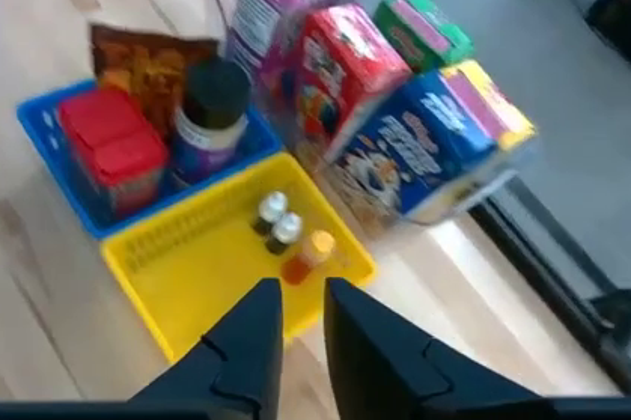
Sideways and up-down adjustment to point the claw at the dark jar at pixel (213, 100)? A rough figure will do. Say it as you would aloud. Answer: Left: four centimetres, up: two centimetres
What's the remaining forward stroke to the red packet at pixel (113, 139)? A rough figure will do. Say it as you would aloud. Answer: Twenty centimetres
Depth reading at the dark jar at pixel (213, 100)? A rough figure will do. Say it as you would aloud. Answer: Thirty centimetres
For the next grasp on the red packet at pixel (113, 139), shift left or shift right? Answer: Left
